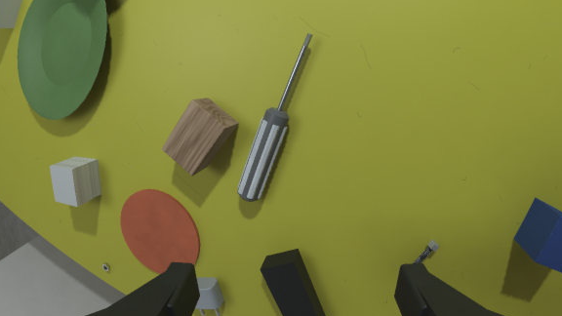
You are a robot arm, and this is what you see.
Input: Along the gripper's forward direction, how far do the fingertips have left to the bolt at (430,248) (centimetres)? Round it.
Output: approximately 12 centimetres
Input: Compute the displacement from the fingertips to the screwdriver at (267,141) in the end-effector frame. [centimetres] Round it.
Output: 2 centimetres to the left, then 3 centimetres up, then 13 centimetres forward
Input: tcp to the coaster at (159,230) along the approach axis, how far
[centimetres] Round it.
Output: approximately 17 centimetres
Input: How far is the cube at (549,236) from the end of the gripper fingers (centimetres)? Round it.
Output: approximately 22 centimetres
Input: Need the left-right offset of the coaster at (159,230) wrt the fingertips. [centimetres] Round it.
Output: 14 centimetres to the left
Input: Test item: indicate whether the plug at (209,295) is located left or right of the gripper.
Output: left
Input: Does the extended centerline of the gripper come within 4 centimetres of the block at (199,135)?
Output: no
Input: Relative to the hand, does the cube at (75,180) fall on the left or right?
Output: left
